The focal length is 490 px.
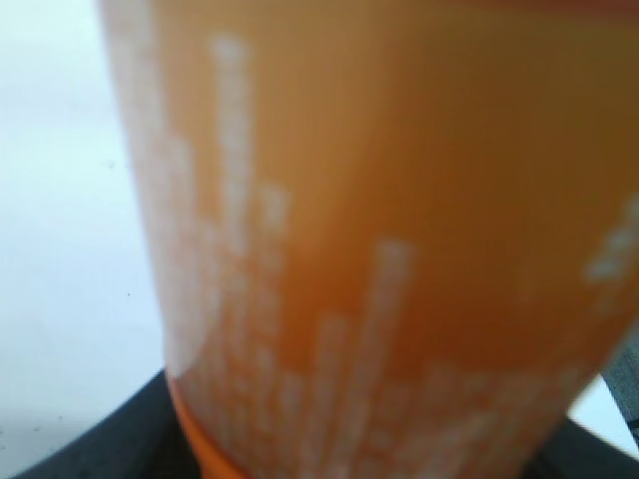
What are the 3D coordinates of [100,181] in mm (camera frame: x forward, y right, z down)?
(224, -101, -20)

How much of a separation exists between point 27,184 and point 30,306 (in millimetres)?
62

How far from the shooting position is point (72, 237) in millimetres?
200

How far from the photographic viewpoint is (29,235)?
0.20 metres

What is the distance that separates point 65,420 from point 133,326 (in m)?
0.04

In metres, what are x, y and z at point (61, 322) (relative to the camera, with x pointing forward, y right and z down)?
(0.176, -0.093, 0.035)

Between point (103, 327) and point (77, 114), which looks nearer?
point (103, 327)

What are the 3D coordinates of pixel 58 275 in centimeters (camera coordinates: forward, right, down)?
(18.7, -10.0, 1.9)

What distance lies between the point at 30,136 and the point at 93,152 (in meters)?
0.03

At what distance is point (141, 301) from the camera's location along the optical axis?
0.620 ft

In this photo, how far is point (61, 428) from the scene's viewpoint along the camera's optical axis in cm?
15.3

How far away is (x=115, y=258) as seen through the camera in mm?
199

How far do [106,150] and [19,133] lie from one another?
0.04 metres

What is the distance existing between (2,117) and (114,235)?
8.8cm

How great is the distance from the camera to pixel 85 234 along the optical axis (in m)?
0.20

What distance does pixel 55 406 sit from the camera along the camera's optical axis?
157 millimetres

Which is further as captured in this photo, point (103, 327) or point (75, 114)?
point (75, 114)

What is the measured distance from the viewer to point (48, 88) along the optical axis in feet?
0.84

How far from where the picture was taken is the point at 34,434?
15.0 cm
